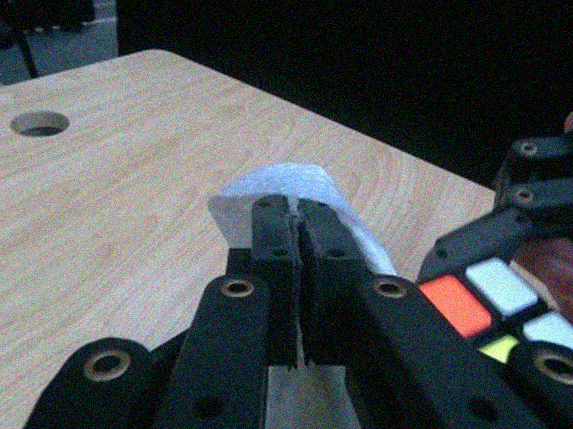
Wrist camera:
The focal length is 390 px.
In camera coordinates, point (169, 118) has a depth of 0.401 m.
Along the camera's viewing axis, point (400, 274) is 0.301 m out.
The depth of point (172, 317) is 0.227 m.
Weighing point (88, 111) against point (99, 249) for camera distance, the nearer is point (99, 249).
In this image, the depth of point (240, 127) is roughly 0.421 m.
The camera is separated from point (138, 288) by 0.236 m.
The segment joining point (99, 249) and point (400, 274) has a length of 0.218 m.
